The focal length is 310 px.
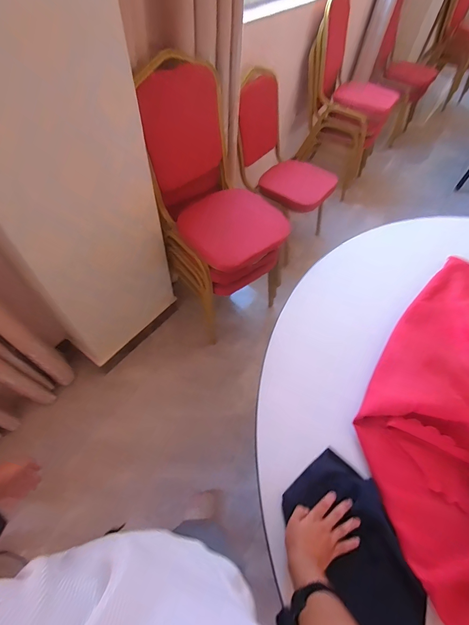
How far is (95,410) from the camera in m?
1.469

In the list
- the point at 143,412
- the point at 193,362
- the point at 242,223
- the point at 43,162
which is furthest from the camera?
the point at 193,362

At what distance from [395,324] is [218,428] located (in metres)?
0.940

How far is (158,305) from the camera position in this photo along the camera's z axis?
5.211ft

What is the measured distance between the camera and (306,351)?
2.856 ft

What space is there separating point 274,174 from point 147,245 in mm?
992

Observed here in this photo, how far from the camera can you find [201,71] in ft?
3.767

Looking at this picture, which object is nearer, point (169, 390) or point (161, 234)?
point (161, 234)

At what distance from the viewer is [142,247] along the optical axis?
1305mm

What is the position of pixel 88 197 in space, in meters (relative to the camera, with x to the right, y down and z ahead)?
(-0.513, -0.405, 1.077)

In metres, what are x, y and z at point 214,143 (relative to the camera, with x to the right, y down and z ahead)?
(-0.087, -0.749, 1.362)

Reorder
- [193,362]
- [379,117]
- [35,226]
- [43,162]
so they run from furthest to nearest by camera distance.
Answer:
1. [379,117]
2. [193,362]
3. [35,226]
4. [43,162]

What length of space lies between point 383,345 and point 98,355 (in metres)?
1.247

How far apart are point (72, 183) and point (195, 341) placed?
3.238ft

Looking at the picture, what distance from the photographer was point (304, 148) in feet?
7.839

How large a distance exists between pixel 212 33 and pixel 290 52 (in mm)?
1070

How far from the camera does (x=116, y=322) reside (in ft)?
4.762

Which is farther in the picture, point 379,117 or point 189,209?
point 379,117

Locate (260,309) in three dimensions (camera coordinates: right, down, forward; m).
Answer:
(0.156, -0.018, 1.828)

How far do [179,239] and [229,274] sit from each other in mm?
284

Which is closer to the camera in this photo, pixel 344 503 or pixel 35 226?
pixel 344 503

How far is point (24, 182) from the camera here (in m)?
0.944

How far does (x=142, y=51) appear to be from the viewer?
3.302 ft
